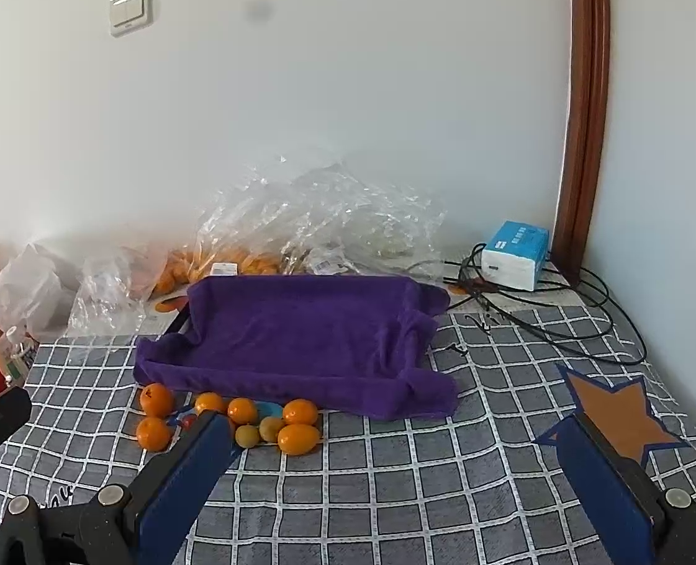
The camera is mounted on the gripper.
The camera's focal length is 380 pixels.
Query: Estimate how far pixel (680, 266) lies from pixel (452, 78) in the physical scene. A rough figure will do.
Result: 46 centimetres
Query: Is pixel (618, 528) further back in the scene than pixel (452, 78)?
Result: No
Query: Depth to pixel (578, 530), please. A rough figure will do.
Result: 23 centimetres
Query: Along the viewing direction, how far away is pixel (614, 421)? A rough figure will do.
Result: 32 centimetres
